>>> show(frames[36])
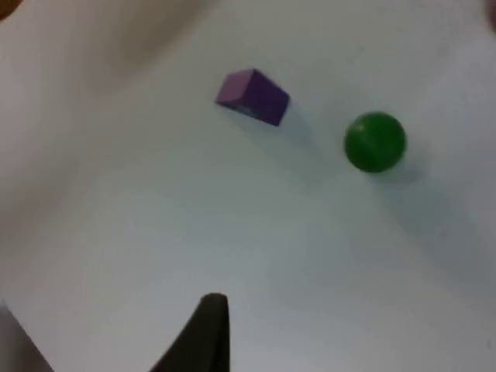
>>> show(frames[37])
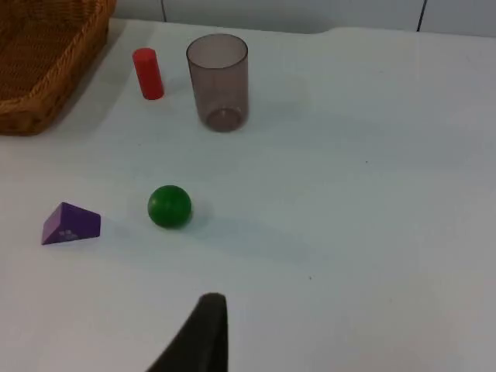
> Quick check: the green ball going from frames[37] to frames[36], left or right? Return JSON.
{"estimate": "right"}
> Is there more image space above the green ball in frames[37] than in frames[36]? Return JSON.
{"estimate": "yes"}
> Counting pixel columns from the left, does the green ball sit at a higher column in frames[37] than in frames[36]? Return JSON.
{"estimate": "no"}
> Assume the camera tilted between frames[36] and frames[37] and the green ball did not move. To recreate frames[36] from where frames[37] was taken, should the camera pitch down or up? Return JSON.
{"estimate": "down"}
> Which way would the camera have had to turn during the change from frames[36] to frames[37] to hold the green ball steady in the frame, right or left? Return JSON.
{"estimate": "left"}
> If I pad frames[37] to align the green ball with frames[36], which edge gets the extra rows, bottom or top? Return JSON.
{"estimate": "bottom"}
